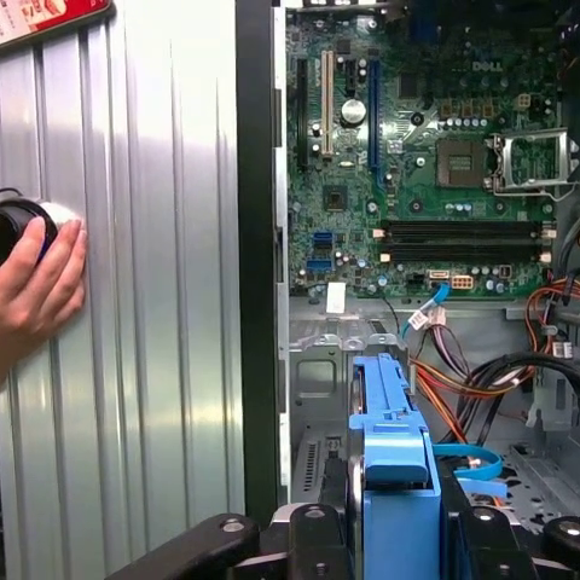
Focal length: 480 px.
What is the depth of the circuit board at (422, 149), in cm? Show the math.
Real size ~ 22.1 cm
Endpoints: (420, 295), (424, 40)
Size in the image = sqrt((424 - 420)**2 + (295 - 40)**2) = 255 px
Depth = focal length * real size / size in the image = 480 * 22.1 / 255 = 41.6 cm
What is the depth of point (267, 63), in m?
0.258
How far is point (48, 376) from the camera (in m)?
0.435
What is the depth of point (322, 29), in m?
0.406
